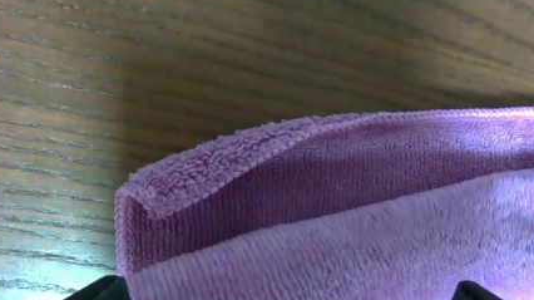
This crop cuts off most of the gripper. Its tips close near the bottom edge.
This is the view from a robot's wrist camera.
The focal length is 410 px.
Check the distance from my fingertips to the purple cloth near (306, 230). Give it in m. Answer: 0.031 m.
